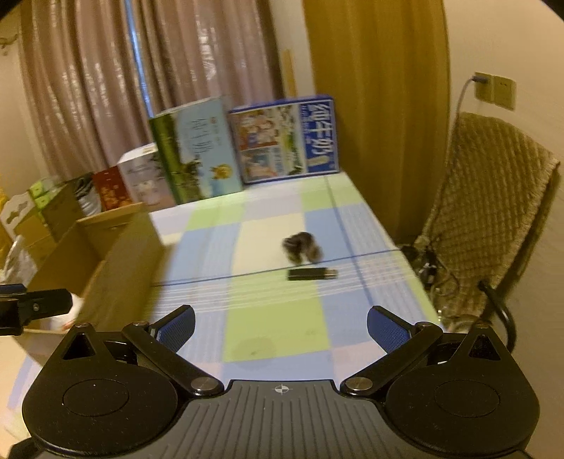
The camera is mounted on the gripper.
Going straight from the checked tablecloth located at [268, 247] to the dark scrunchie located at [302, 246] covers 8.5 cm.
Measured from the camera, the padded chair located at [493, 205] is 56.5 cm away.
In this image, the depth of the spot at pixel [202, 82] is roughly 128.4 cm.
